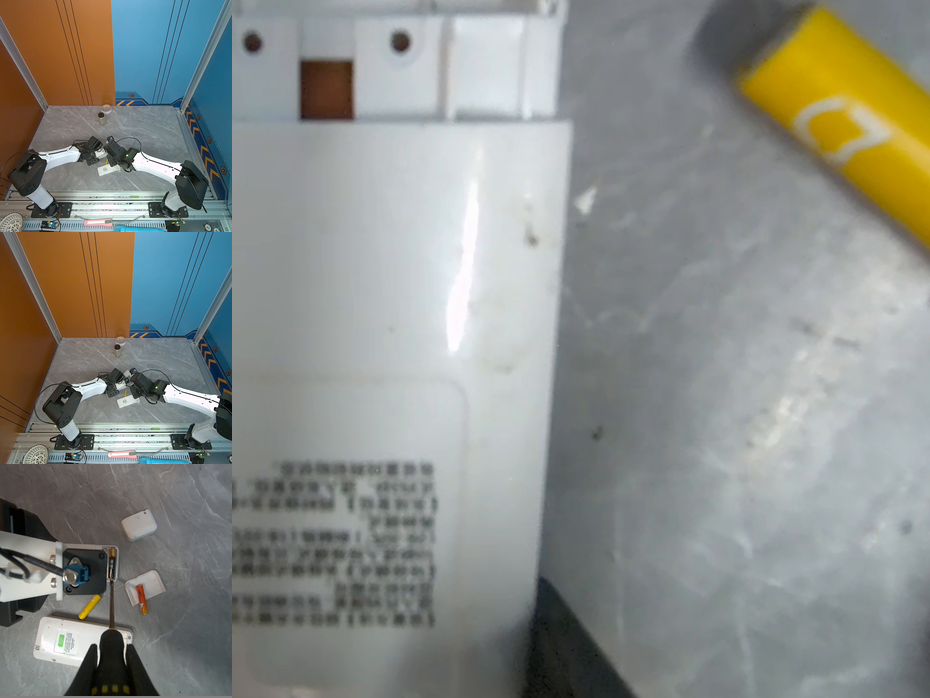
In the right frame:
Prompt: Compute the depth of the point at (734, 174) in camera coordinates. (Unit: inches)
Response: Roughly 3.4 inches.

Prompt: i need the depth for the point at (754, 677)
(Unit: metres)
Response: Roughly 0.109 metres.

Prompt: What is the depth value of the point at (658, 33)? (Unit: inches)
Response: Roughly 3.1 inches.

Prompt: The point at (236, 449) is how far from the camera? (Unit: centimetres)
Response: Roughly 6.6 centimetres.

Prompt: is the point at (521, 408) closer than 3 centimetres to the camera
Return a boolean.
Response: False

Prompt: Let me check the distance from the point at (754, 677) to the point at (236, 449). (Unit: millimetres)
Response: Roughly 77 millimetres.

